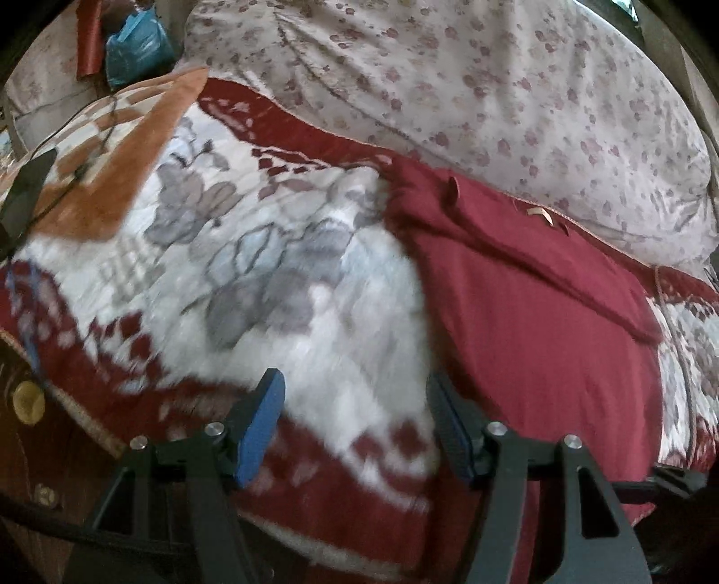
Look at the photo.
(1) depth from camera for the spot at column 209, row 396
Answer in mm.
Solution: 149 mm
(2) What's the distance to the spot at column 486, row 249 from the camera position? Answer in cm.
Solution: 23.8 cm
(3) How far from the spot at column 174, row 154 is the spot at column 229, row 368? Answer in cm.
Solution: 27.4 cm
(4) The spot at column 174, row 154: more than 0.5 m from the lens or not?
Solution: no
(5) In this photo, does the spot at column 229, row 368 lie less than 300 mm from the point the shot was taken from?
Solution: yes
